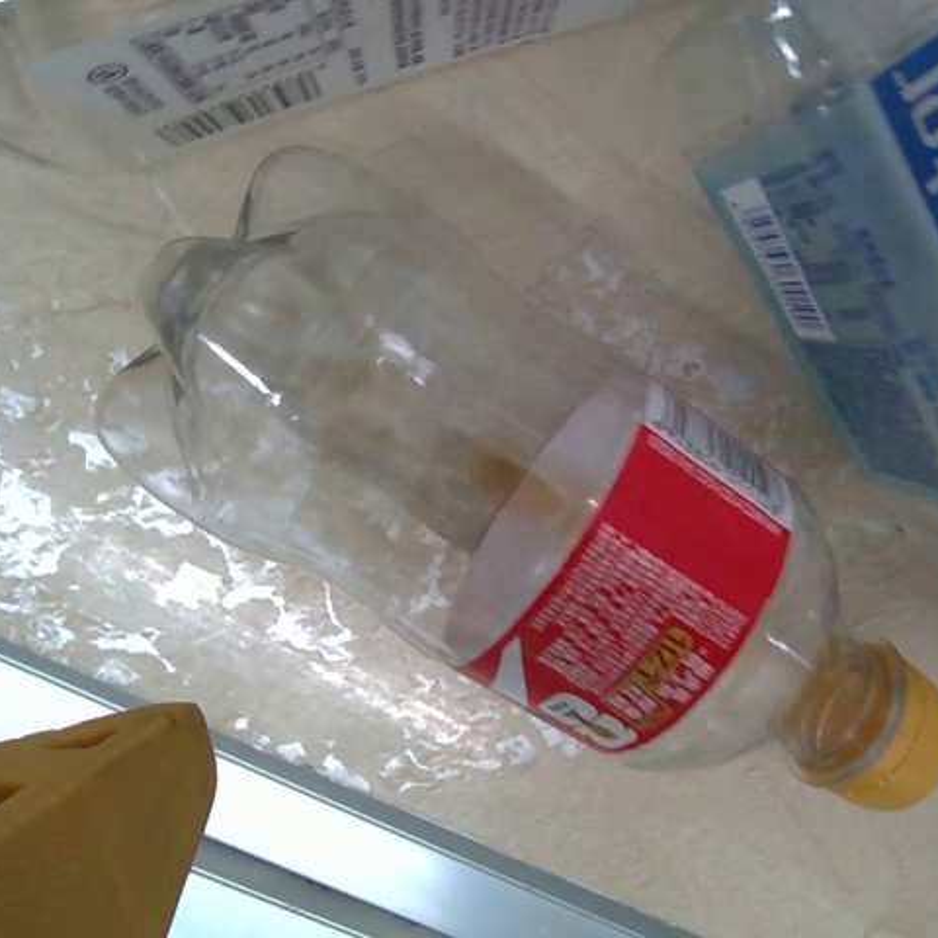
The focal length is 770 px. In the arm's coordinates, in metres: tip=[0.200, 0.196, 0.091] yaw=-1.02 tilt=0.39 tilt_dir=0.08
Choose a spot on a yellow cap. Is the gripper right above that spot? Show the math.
Yellow cap: at (905, 772)
Spot straight below the gripper: (557, 675)
Gap right in the image ≈ 0.068 m
Gap up in the image ≈ -0.030 m
Image right, in the arm's axes = (cos(yaw), sin(yaw)) = (cos(-1.02), sin(-1.02)) = (0.523, -0.852)
Image up, in the arm's axes = (-sin(yaw), cos(yaw)) = (0.852, 0.523)
Move = gap right × image right + gap up × image up = 0.068 × (0.523, -0.852) + (-0.030) × (0.852, 0.523) = (0.010, -0.074) m
Goal = tip + move = (0.200, 0.196) + (0.010, -0.074) = (0.210, 0.122) m
Length of the move = √(0.010² + (-0.074)²) = 0.075 m
Lined up (within 0.02 m)? 0.075 ≥ 0.02, so no
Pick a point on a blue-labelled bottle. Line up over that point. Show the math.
Blue-labelled bottle: at (923, 174)
Spot straight below the gripper: (557, 675)
Gap right in the image ≈ 0.054 m
Gap up in the image ≈ 0.073 m
Image right, in the arm's axes = (cos(yaw), sin(yaw)) = (cos(-1.02), sin(-1.02)) = (0.523, -0.852)
Image up, in the arm's axes = (-sin(yaw), cos(yaw)) = (0.852, 0.523)
Move = gap right × image right + gap up × image up = 0.054 × (0.523, -0.852) + 0.073 × (0.852, 0.523) = (0.090, -0.008) m
Goal = tip + move = (0.200, 0.196) + (0.090, -0.008) = (0.290, 0.188) m
Length of the move = √(0.090² + (-0.008)²) = 0.090 m
Already lined up (within 0.02 m)? 0.090 ≥ 0.02, so no
